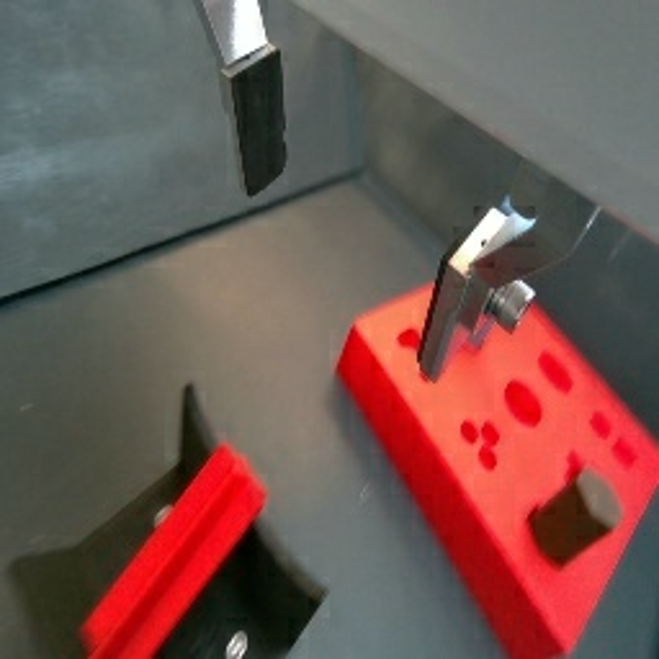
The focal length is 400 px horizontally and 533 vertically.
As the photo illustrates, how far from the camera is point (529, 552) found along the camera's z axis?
28.1 cm

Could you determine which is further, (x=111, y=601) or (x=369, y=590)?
(x=369, y=590)

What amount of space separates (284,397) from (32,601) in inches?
7.79

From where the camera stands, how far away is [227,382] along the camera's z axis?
13.44 inches

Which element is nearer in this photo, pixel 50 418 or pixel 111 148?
pixel 50 418

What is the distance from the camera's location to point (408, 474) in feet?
1.099

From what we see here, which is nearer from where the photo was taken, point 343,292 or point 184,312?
point 184,312

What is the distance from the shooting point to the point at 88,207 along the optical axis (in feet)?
1.153

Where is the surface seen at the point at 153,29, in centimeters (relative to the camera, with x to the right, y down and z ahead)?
(-16.8, -22.4, 39.6)

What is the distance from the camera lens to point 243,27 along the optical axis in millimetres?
135

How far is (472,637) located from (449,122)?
1.467 ft

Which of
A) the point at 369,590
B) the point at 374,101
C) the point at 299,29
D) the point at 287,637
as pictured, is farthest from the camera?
the point at 374,101

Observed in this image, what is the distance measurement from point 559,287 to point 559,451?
0.652 ft

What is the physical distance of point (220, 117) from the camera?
443 millimetres

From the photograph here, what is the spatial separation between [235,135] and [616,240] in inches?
18.44

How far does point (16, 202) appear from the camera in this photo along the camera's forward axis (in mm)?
317

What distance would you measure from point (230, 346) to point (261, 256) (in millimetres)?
106

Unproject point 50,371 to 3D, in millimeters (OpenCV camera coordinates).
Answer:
(-203, 24, 298)

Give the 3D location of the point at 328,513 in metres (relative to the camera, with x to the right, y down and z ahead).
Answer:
(0.005, 0.106, 0.306)

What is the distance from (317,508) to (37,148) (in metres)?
0.316

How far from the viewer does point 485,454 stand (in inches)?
12.73

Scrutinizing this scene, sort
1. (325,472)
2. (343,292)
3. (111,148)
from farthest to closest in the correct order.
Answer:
1. (343,292)
2. (111,148)
3. (325,472)

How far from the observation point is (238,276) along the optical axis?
41.1 centimetres
